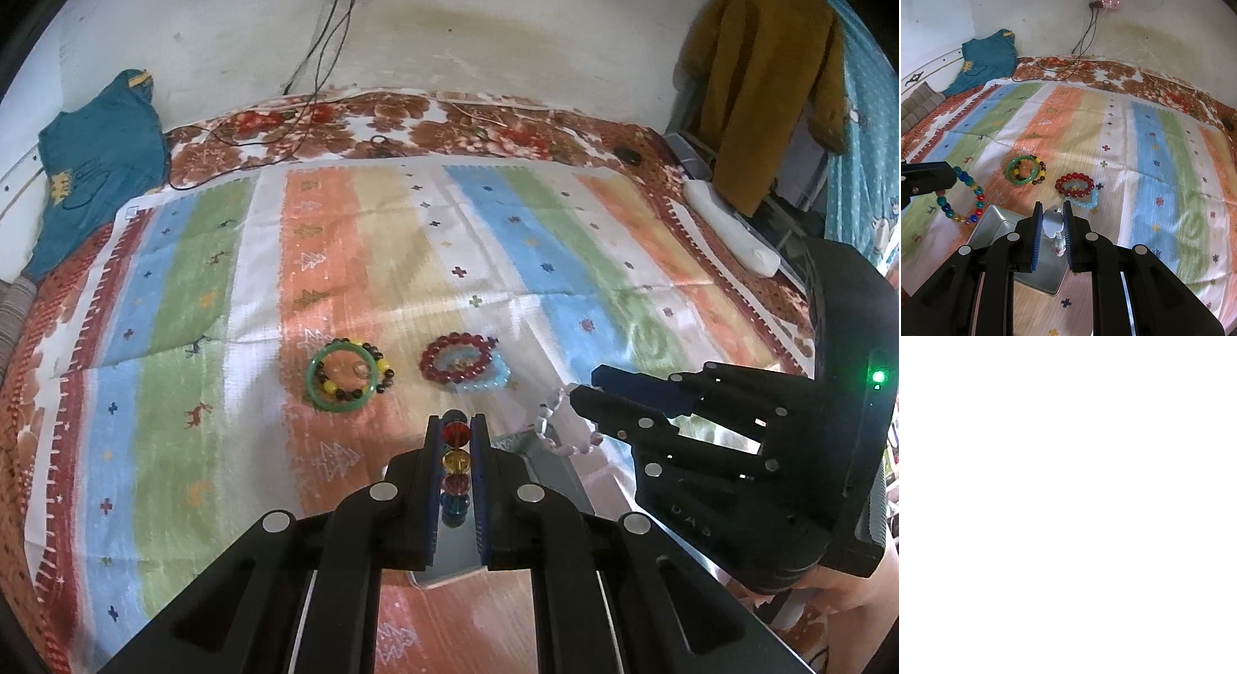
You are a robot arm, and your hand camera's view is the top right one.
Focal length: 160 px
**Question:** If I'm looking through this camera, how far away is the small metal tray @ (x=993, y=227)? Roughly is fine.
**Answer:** 23 centimeters.

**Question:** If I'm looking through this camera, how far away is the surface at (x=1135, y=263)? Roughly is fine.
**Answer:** 6 centimeters.

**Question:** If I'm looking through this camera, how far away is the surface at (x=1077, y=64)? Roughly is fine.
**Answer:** 78 centimeters.

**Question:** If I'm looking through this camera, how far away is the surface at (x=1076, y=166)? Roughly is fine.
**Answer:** 35 centimeters.

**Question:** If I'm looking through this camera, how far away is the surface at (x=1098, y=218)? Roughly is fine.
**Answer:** 28 centimeters.

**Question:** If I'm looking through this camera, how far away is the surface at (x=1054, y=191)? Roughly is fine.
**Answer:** 31 centimeters.

